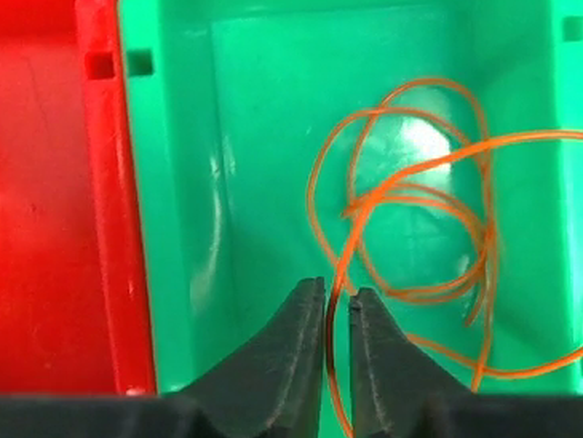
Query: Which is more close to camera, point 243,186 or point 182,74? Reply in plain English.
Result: For point 243,186 versus point 182,74, closer to the camera is point 182,74.
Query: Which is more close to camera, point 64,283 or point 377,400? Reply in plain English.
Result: For point 64,283 versus point 377,400, closer to the camera is point 377,400.
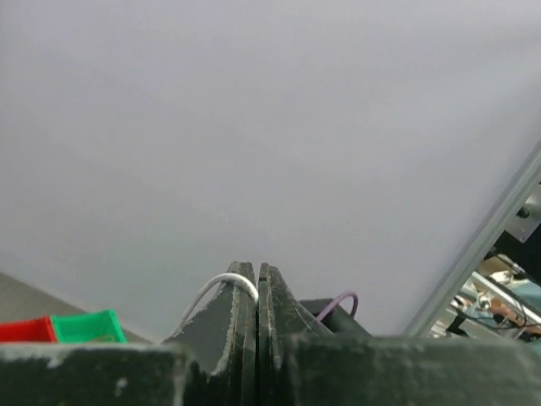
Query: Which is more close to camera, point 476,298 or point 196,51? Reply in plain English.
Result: For point 476,298 versus point 196,51, closer to the camera is point 196,51.
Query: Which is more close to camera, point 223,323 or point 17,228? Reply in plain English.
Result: For point 223,323 versus point 17,228, closer to the camera is point 223,323.
